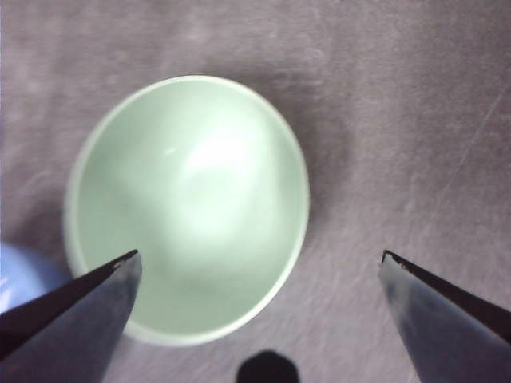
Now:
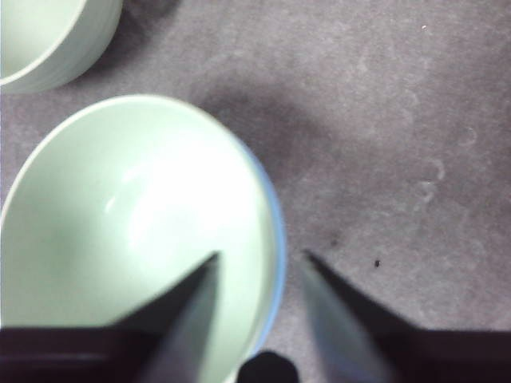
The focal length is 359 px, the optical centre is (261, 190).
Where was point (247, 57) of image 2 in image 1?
[51, 174]
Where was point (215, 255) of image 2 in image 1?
on the gripper
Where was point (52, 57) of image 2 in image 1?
out of view
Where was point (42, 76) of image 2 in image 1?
out of view
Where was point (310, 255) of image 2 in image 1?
on the gripper
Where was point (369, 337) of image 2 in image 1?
on the gripper
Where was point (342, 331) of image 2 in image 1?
on the gripper
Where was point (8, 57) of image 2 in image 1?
out of view
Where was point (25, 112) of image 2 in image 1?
out of view
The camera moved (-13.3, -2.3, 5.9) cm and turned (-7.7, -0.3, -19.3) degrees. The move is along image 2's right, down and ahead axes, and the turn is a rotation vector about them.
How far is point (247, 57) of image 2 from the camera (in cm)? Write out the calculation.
Match in image 1: (51, 174)
Lens distortion: small
Corrected for the turn = (51, 174) rotated by (7.7, 0.3, 19.3) degrees = (73, 56)
Parallax in x = 73 - 247 = -174 px
Pixels from centre = 73 - 261 = -188 px
Depth = (focal length * move right - pixels from centre * move ahead) / parallax = (359 * (-13.3) - (-188) * 5.9) / (-174) = (-4774.7 - (-1109.2)) / (-174) = -3665.5 / (-174) = 21.1 cm
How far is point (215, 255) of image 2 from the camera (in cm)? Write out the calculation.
Match in image 1: it moves with the camera, so can't triangulate
Depth by eye ≈ 12.6 cm
